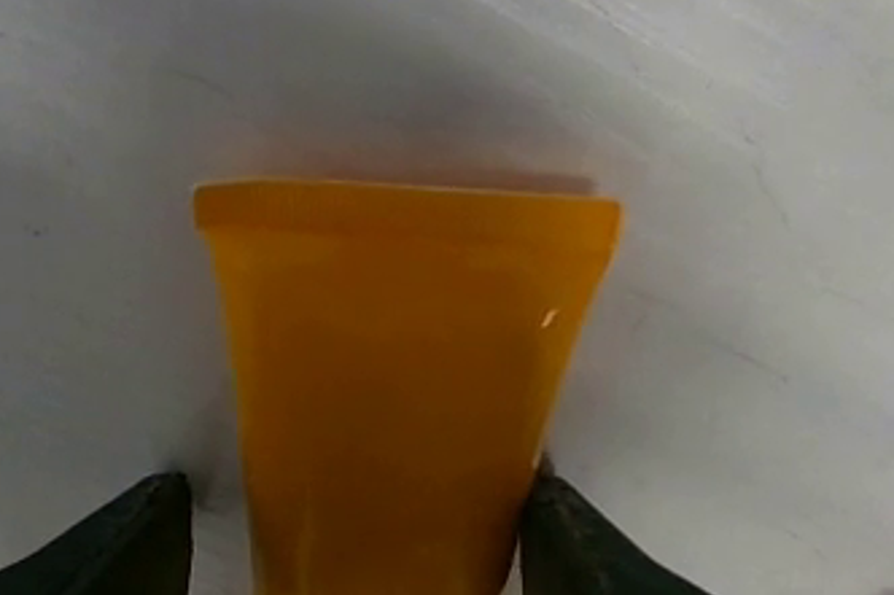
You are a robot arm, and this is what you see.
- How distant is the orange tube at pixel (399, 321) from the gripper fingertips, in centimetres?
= 4.0
